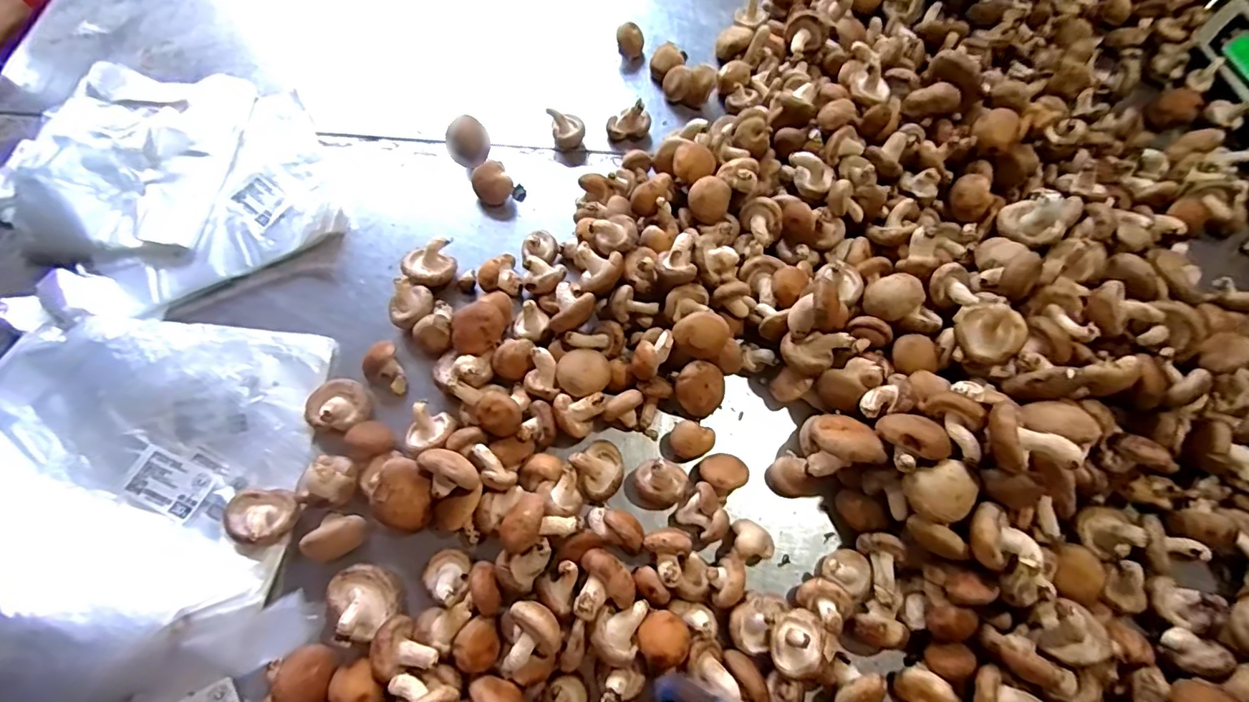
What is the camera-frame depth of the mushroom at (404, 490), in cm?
42.0
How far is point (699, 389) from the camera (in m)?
0.459
